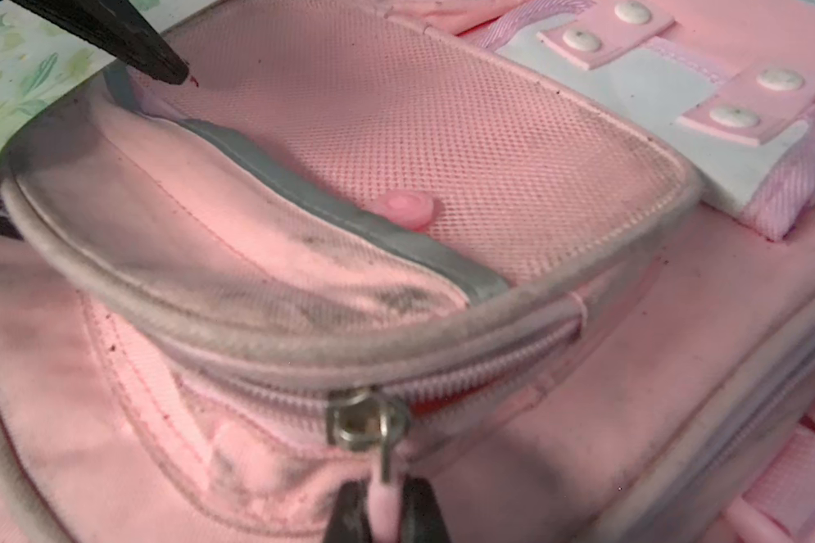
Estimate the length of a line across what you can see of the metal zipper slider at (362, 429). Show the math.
Physical span ≈ 1.2 cm
Endpoints: (326, 417), (398, 442)
Span in pixels = √((398 − 326)² + (442 − 417)²) = 76 px
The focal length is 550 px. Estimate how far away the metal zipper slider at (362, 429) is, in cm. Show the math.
Depth = focal length × physical span ÷ span in pixels = 550 × 1.2 ÷ 76 = 8.7 cm
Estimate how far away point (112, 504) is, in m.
0.109
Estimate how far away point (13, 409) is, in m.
0.129
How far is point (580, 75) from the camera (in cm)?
19.4
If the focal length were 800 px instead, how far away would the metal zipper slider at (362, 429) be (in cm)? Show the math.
Depth = focal length × physical span ÷ span in pixels = 800 × 1.2 ÷ 76 = 12.6 cm
